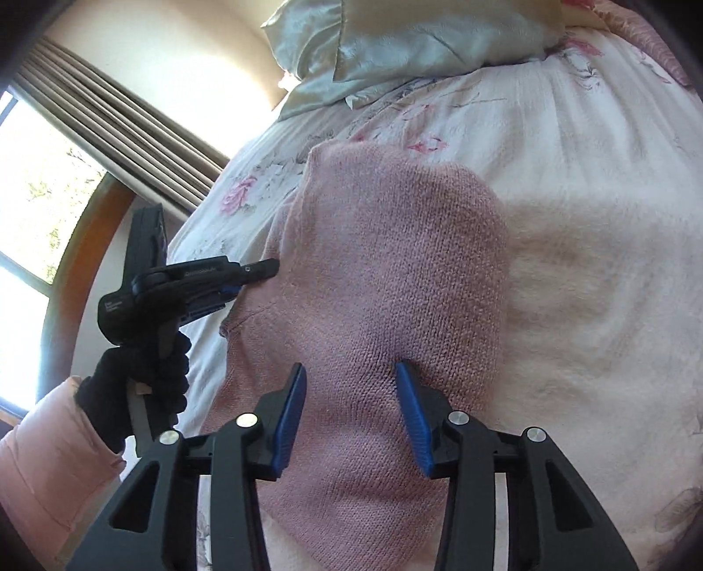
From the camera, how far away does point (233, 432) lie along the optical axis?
0.225 feet

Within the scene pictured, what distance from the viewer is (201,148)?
93.8 centimetres

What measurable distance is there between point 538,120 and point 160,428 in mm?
447

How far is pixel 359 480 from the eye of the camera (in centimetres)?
11.3

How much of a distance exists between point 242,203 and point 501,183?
0.42 metres

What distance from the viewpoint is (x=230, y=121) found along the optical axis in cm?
105.4

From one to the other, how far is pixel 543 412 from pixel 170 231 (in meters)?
1.33

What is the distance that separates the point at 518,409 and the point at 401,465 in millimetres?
75

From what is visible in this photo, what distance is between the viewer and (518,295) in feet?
0.47

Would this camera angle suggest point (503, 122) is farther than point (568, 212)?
Yes

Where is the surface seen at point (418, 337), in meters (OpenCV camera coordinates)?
(0.028, 0.016, 0.111)

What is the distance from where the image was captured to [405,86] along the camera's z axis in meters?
0.37

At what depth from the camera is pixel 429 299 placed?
0.11 metres

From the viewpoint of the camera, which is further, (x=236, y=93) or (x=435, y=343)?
(x=236, y=93)

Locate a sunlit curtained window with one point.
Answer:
(40, 210)

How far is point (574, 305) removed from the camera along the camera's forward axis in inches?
4.71

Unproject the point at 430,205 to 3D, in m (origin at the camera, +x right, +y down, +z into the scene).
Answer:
(0.034, -0.041, 0.109)

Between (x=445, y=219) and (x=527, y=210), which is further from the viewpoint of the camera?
(x=527, y=210)
